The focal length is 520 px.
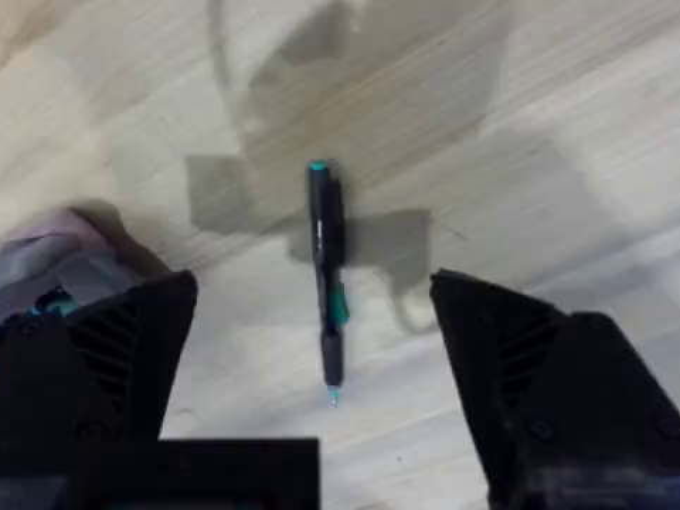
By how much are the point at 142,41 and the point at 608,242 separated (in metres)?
0.239

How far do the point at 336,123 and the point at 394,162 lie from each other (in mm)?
33

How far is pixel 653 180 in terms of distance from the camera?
0.801ft

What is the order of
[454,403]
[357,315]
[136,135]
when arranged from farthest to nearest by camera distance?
[454,403], [357,315], [136,135]

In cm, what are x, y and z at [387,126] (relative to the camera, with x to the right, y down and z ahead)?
(2.2, -5.9, 24.0)

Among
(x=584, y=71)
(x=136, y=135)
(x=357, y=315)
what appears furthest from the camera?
(x=357, y=315)

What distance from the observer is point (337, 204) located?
250 mm

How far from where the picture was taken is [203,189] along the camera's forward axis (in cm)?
25.8

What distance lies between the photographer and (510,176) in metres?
0.247

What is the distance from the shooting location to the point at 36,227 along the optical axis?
10.73 inches

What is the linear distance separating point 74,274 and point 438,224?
174 mm

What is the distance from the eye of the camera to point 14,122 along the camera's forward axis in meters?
0.248

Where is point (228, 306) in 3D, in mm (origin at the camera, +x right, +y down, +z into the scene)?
(-63, 29, 289)

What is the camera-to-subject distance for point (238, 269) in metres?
0.277

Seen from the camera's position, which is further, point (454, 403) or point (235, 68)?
point (454, 403)

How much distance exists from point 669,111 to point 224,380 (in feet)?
0.872

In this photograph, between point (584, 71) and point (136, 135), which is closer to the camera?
point (584, 71)

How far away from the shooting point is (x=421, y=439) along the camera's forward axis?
323 mm

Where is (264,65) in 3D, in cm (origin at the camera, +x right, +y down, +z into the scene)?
(-3.4, -8.5, 23.1)

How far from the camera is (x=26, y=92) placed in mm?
241

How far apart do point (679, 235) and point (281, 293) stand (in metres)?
0.197

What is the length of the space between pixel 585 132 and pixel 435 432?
190mm

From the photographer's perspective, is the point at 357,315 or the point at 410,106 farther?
the point at 357,315
